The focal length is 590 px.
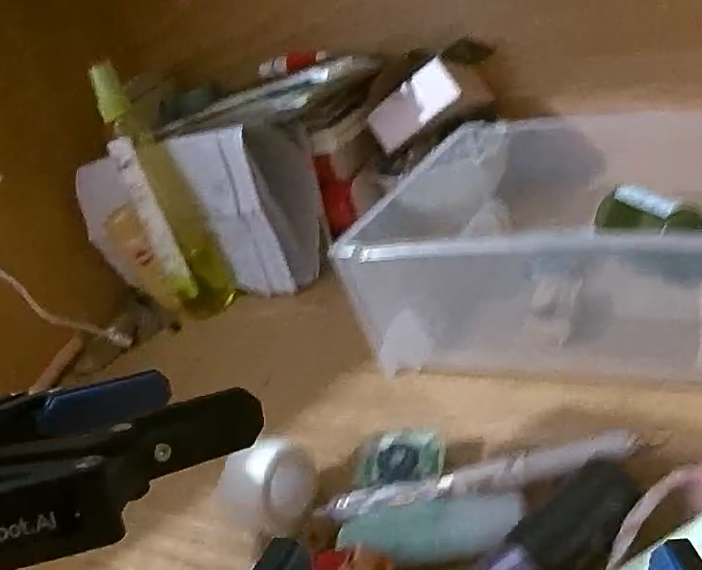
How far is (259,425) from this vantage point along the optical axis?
0.181 metres

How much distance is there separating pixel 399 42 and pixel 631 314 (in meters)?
0.339

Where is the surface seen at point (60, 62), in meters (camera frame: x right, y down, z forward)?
(-0.296, -0.230, 0.515)

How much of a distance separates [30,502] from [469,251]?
183mm

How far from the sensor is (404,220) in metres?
0.317

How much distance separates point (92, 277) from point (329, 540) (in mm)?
418

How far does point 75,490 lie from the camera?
11.8 centimetres

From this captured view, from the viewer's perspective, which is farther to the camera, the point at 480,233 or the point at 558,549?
the point at 480,233

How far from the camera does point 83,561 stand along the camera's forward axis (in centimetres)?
27.8

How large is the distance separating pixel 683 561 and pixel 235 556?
0.205m

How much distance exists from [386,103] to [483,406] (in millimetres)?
251

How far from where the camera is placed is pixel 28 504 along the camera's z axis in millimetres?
113

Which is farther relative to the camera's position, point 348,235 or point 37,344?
point 37,344

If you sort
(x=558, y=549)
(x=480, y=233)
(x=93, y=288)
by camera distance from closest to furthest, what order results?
(x=558, y=549) → (x=480, y=233) → (x=93, y=288)

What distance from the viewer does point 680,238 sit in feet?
0.617

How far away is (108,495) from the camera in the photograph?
4.80 inches

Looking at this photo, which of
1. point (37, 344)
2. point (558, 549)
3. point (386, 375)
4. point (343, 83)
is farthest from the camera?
point (37, 344)

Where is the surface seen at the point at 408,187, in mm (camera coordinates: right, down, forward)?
(30, -53, 320)

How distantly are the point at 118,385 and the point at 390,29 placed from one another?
0.364 m

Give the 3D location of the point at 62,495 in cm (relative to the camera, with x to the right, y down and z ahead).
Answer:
(-6.7, 4.2, 11.7)

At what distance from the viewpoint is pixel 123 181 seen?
0.434m

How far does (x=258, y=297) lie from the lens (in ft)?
1.532
